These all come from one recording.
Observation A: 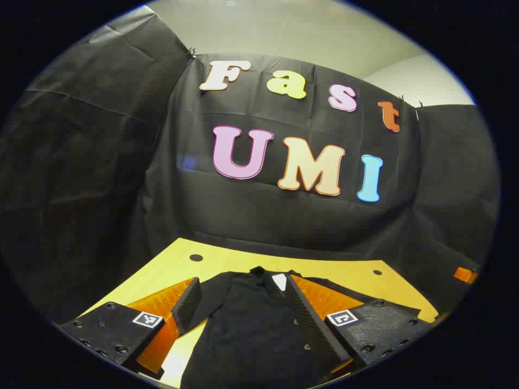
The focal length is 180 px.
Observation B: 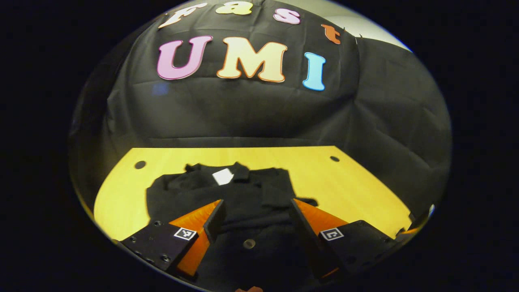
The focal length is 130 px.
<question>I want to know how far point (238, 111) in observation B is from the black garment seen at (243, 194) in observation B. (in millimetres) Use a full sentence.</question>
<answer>From point (238, 111) in observation B to the black garment seen at (243, 194) in observation B it is 433 mm.</answer>
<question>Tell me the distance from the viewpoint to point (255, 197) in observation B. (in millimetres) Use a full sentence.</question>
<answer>The z-distance from the camera to point (255, 197) in observation B is 275 mm.</answer>
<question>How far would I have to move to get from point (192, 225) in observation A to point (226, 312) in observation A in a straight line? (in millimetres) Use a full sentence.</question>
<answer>From point (192, 225) in observation A to point (226, 312) in observation A it is 588 mm.</answer>
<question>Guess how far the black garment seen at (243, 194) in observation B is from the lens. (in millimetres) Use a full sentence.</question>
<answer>The black garment seen at (243, 194) in observation B sits 276 mm from the camera.</answer>
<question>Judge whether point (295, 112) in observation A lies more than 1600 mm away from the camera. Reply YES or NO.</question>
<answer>NO.</answer>
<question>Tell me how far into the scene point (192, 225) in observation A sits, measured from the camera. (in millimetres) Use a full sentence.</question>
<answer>Measured from the camera, point (192, 225) in observation A is 820 mm away.</answer>
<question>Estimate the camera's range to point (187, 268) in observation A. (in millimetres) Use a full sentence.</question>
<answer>Relative to the camera, point (187, 268) in observation A sits at a depth of 457 mm.</answer>
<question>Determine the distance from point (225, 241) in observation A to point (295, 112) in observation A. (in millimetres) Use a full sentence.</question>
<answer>Point (225, 241) in observation A and point (295, 112) in observation A sit about 825 mm from each other.</answer>
